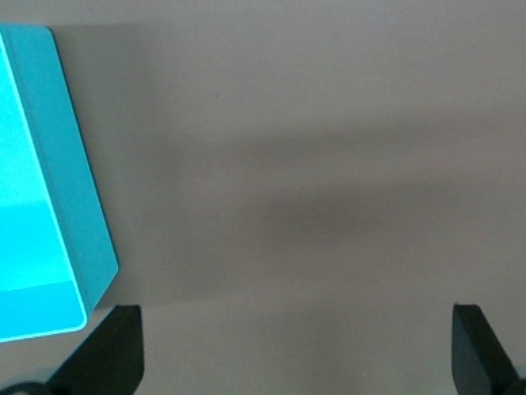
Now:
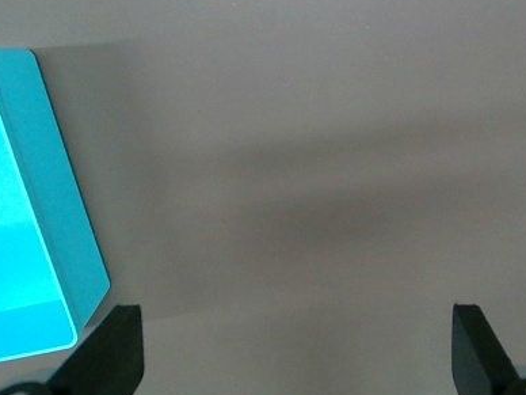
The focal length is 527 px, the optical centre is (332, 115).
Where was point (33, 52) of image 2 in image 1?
[50, 29]
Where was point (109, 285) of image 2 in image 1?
[118, 269]
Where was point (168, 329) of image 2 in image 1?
[176, 314]
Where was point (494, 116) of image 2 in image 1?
[514, 112]
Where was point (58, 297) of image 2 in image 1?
[69, 278]
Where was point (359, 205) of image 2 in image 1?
[374, 197]
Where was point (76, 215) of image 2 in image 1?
[88, 196]
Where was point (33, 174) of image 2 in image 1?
[48, 153]
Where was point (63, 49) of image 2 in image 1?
[80, 28]
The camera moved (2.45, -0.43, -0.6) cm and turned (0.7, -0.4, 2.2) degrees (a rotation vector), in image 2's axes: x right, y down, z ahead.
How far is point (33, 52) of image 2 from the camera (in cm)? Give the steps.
In image 1: (50, 29)
Lens distortion: small
Corrected for the turn = (50, 29) rotated by (-0.7, 0.4, -2.2) degrees = (52, 47)
Parallax in x = 52 - 33 = 19 px
Pixels from centre = 52 - 332 = -280 px
Depth = (focal length * move right - pixels from centre * move ahead) / parallax = (527 * 2.45 - (-280) * (-0.6)) / 19 = (1291.15 - 168) / 19 = 1123.15 / 19 = 59.1 cm
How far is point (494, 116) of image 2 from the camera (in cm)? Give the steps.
In image 1: (514, 112)
Lens distortion: small
Corrected for the turn = (514, 112) rotated by (-0.7, 0.4, -2.2) degrees = (518, 111)
Parallax in x = 518 - 494 = 24 px
Pixels from centre = 518 - 332 = 186 px
Depth = (focal length * move right - pixels from centre * move ahead) / parallax = (527 * 2.45 - 186 * (-0.6)) / 24 = (1291.15 - (-111.6)) / 24 = 1402.75 / 24 = 58.4 cm
